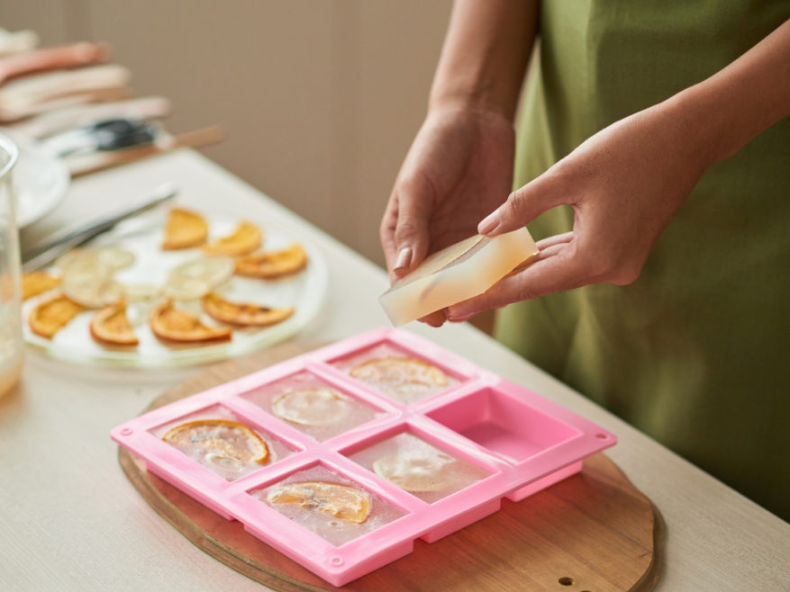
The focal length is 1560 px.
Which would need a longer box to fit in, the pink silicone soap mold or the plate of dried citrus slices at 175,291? the pink silicone soap mold
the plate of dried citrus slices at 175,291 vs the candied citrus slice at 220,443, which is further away the plate of dried citrus slices
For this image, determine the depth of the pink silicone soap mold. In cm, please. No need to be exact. 85 cm
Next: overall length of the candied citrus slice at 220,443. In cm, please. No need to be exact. 6 cm
